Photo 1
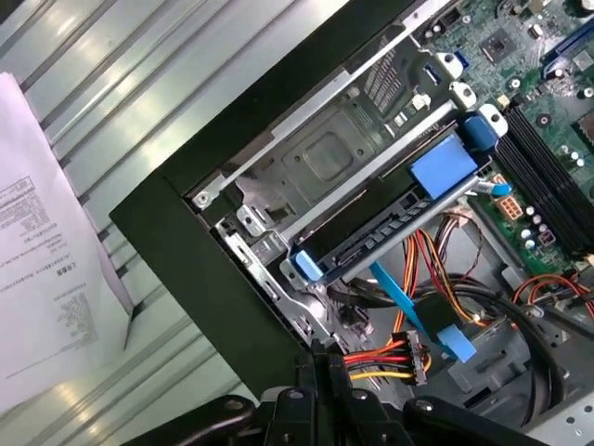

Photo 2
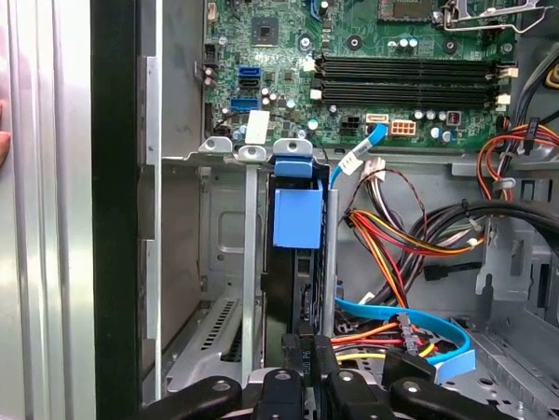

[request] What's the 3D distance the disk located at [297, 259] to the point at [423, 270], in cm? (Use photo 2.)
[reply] 18.9 centimetres
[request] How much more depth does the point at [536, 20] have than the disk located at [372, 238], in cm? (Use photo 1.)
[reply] 10.4 centimetres
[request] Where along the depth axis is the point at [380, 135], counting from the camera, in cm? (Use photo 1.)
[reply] 32.3 centimetres
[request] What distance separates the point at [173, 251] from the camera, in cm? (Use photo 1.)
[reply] 17.7 centimetres
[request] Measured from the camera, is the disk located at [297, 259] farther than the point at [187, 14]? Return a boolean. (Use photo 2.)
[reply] false
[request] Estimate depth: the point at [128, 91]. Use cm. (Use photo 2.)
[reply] 14.6 centimetres
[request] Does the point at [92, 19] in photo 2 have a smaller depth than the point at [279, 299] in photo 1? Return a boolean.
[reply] true
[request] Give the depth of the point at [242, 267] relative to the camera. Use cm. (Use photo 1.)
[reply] 17.9 centimetres
